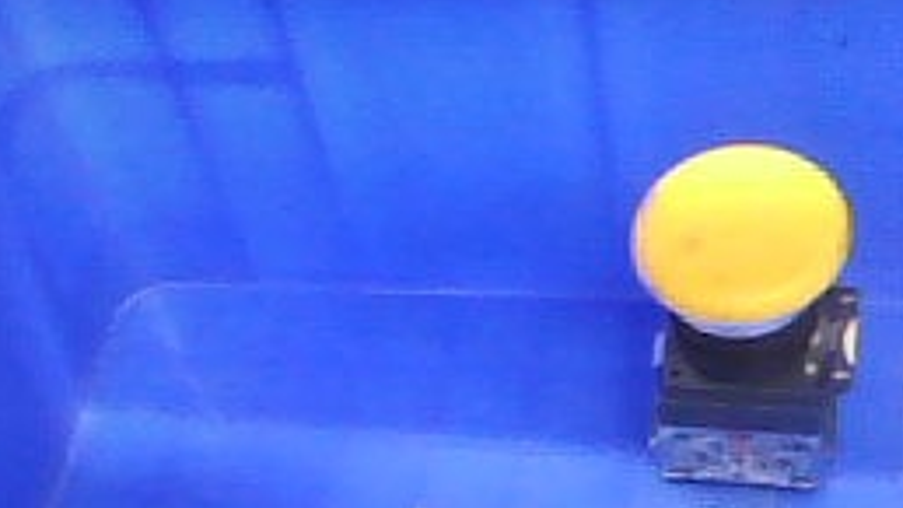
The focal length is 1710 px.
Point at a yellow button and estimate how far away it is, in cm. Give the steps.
Position in the image: (743, 229)
Edge pixels: (635, 234), (852, 234)
Apparent size = 852 - 635 = 217 px
Actual size ≈ 3.7 cm
Depth = focal length · actual size / apparent size = 1710 · 3.7 / 217 = 29.2 cm
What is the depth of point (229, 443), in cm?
39.6
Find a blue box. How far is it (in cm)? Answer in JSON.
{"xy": [43, 387], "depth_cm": 39.6}
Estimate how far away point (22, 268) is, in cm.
38.2
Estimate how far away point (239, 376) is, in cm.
40.6
